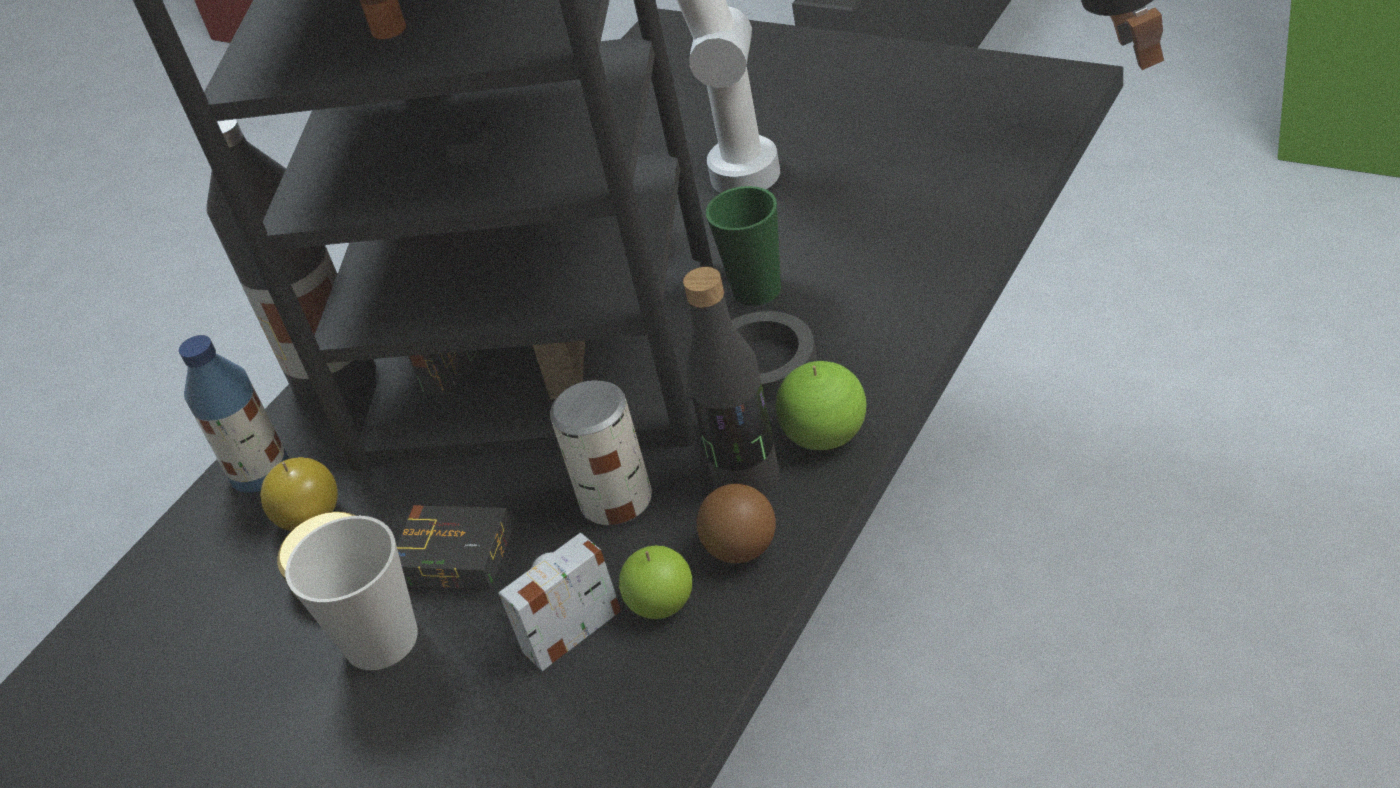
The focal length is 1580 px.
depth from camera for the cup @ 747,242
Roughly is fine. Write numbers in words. one hundred fifty-three centimetres
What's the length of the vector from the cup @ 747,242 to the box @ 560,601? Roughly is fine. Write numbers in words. forty-three centimetres
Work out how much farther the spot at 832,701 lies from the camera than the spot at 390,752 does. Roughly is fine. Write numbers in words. eighty centimetres
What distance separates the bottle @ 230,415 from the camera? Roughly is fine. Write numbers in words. one hundred forty-five centimetres
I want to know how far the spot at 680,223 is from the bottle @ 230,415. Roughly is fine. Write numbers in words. fifty-three centimetres
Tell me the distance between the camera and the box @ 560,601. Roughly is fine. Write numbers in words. one hundred twenty-seven centimetres
